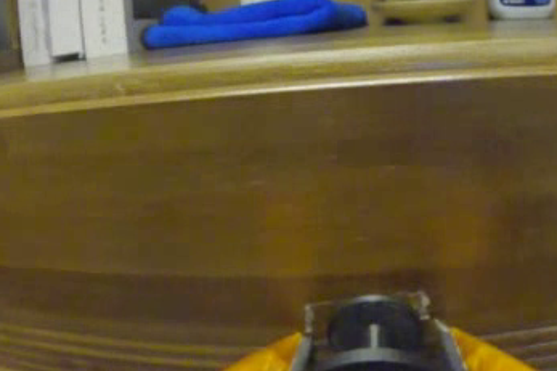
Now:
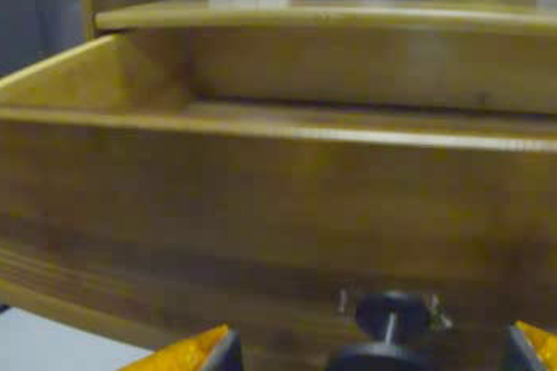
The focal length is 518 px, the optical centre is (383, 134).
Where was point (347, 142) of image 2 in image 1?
moved
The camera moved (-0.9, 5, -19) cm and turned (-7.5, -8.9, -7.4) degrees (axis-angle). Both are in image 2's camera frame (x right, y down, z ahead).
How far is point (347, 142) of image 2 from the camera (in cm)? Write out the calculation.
In image 1: it moved, so can't triangulate
Estimated depth ≈ 13.3 cm
